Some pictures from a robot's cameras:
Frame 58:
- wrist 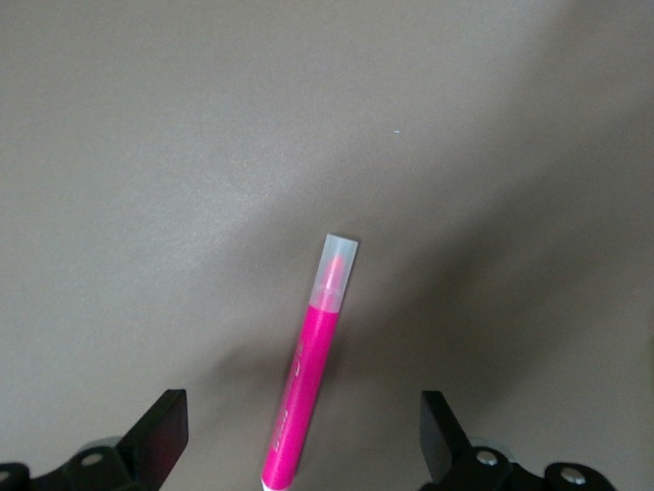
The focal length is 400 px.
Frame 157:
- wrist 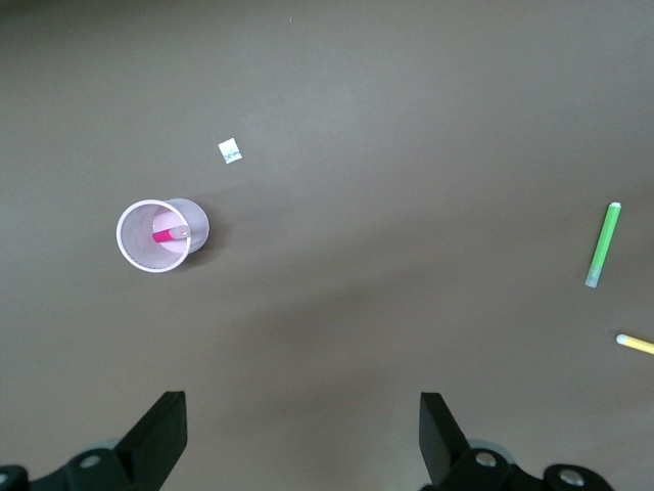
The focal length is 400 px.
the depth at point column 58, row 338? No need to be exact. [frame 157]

0.60 metres

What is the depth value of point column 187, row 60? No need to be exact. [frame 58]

0.18 metres

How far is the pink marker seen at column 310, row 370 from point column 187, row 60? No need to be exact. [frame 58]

0.16 metres

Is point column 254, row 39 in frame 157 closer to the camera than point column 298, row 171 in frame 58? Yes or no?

no

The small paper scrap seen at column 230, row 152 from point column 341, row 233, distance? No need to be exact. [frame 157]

0.20 metres

